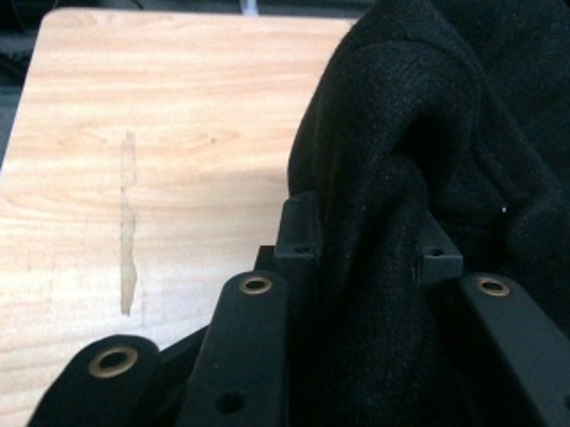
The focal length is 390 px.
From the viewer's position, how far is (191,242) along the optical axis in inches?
10.08

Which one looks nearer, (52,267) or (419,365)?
(419,365)

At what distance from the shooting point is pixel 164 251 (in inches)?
9.86

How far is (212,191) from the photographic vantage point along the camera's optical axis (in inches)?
11.16

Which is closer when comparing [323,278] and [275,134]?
[323,278]

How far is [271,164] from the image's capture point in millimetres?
306

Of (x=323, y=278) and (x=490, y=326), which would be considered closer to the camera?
(x=490, y=326)

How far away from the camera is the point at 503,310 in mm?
64

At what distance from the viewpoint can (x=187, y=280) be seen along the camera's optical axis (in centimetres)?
24.1

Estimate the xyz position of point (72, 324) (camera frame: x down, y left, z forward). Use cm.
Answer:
(6.0, 11.5, 21.8)

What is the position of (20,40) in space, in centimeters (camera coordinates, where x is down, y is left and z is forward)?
(-55.7, 84.4, 130.1)

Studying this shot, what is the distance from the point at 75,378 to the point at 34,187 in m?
0.254

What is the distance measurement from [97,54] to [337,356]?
38.7 centimetres

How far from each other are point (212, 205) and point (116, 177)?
0.071m

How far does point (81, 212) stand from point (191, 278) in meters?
0.087

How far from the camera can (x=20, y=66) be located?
3.882ft

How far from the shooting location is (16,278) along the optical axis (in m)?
0.230
